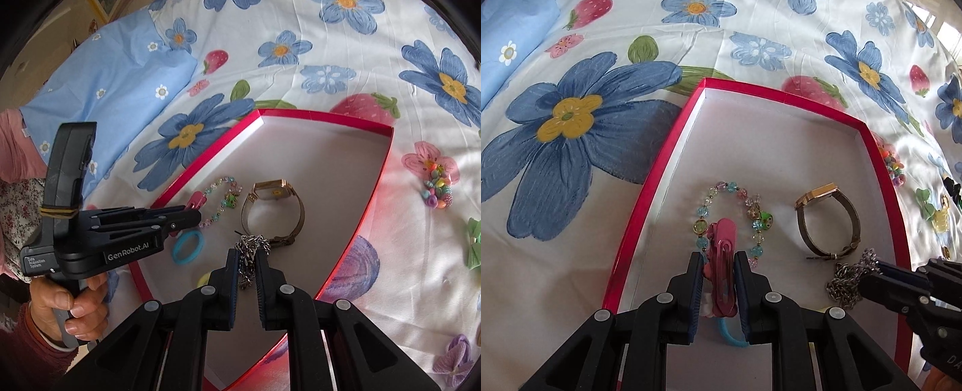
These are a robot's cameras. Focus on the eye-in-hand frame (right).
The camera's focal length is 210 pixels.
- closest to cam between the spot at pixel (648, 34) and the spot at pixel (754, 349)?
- The spot at pixel (754, 349).
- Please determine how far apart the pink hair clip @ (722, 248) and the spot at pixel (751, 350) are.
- 2.7 inches.
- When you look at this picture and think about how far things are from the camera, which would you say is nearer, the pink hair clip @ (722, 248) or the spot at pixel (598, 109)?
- The pink hair clip @ (722, 248).
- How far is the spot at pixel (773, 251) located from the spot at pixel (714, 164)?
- 3.4 inches.
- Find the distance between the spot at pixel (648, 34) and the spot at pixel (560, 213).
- 12.3 inches.
